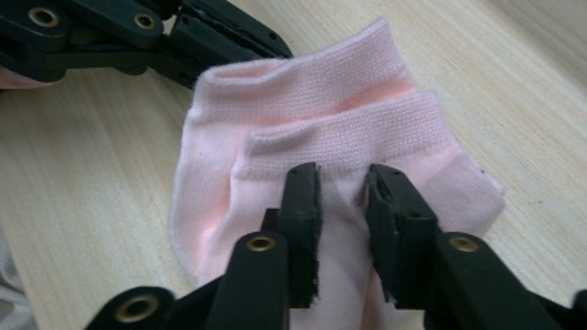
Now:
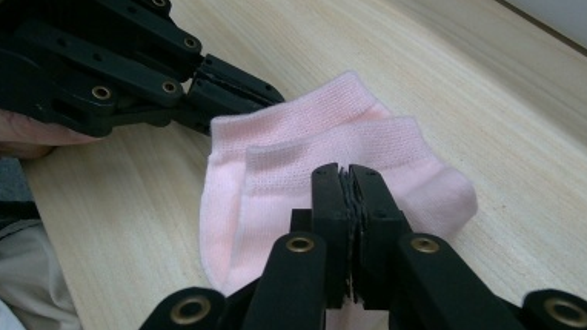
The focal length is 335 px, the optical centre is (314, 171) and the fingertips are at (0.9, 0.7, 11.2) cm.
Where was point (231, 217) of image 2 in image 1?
[216, 193]
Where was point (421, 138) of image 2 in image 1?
[445, 119]
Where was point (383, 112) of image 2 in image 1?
[409, 82]
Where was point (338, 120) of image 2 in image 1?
[357, 87]
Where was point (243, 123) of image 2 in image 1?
[241, 84]
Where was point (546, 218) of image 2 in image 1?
out of view
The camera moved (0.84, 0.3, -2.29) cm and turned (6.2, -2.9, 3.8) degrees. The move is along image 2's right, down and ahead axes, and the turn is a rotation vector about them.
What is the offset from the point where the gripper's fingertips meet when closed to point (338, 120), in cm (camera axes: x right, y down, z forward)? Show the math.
Match in image 1: (357, 87)
Lens distortion: small
Corrected for the turn = (357, 87) rotated by (-6.2, 2.9, -3.8) degrees = (369, 121)
Shift in x = 369 - 338 = 31 px
Pixels from centre = 369 - 314 = 55 px
Depth = (focal length * move right - pixels from centre * move ahead) / shift = (335 * 0.84 - 55 * (-2.29)) / 31 = (281.4 - (-125.95)) / 31 = 407.35 / 31 = 13.1 cm
Right of the camera = (x - centre x) * depth / focal length = (338 - 314) * 13.1 / 335 = 0.9 cm
Down from the camera = (y - centre y) * depth / focal length = (120 - 171) * 13.1 / 335 = -2.0 cm
From the fingertips = (right, down, depth) - fingertips = (0.9, -2.0, 13.1) - (0.9, 0.7, 11.2) = (0.0, -2.7, 1.9) cm
Between the fingers? no
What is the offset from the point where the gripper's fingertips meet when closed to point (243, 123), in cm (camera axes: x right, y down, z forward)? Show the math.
Match in image 1: (241, 84)
Lens distortion: small
Corrected for the turn = (241, 84) rotated by (-6.2, 2.9, -3.8) degrees = (256, 127)
Shift in x = 256 - 243 = 13 px
Pixels from centre = 256 - 314 = -58 px
Depth = (focal length * move right - pixels from centre * move ahead) / shift = (335 * 0.84 - (-58) * (-2.29)) / 13 = (281.4 - 132.82) / 13 = 148.58 / 13 = 11.4 cm
Right of the camera = (x - centre x) * depth / focal length = (243 - 314) * 11.4 / 335 = -2.4 cm
Down from the camera = (y - centre y) * depth / focal length = (123 - 171) * 11.4 / 335 = -1.6 cm
From the fingertips = (right, down, depth) - fingertips = (-2.4, -1.6, 11.4) - (0.9, 0.7, 11.2) = (-3.3, -2.3, 0.2) cm
Between the fingers? no
